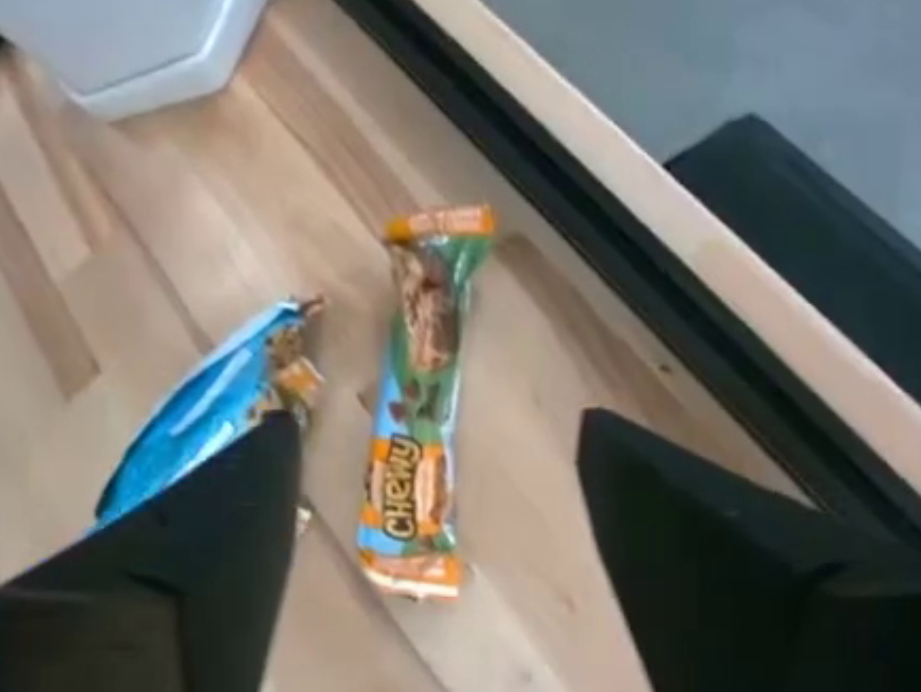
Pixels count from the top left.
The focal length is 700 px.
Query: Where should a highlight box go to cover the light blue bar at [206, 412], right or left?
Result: Left.
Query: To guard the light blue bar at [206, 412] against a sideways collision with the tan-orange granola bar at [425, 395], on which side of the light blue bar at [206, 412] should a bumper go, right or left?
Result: Right.
